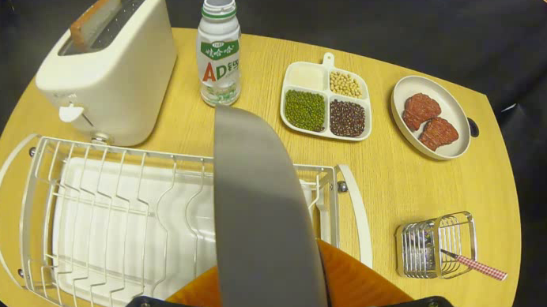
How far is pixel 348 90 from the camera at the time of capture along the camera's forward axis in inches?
17.13

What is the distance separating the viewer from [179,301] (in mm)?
78

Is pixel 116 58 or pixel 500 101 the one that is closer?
pixel 116 58

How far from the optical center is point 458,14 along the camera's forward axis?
39.5cm

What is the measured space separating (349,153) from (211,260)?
0.273m

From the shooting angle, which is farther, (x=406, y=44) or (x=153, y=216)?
(x=406, y=44)

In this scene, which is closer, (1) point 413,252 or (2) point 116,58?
(2) point 116,58

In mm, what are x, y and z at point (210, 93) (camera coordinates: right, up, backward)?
(-91, 98, -356)

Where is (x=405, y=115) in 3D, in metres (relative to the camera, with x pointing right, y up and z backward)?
(0.240, 0.079, -0.426)

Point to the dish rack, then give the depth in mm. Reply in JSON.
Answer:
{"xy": [112, 221], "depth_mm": 292}

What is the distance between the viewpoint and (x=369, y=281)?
0.291ft

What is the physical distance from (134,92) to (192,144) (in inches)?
4.90

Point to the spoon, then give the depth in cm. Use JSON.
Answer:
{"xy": [476, 265], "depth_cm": 22.6}

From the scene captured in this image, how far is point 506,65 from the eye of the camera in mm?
496

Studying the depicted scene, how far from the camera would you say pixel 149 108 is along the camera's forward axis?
320 mm

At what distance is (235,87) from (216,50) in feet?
0.307

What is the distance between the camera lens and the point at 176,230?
30.7 centimetres

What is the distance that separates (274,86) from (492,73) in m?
0.695

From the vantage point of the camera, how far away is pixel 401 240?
327mm

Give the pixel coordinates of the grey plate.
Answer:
(266, 245)

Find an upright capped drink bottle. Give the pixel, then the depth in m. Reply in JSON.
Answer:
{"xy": [219, 51], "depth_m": 0.276}

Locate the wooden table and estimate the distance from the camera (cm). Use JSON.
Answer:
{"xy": [405, 181], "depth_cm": 38.9}
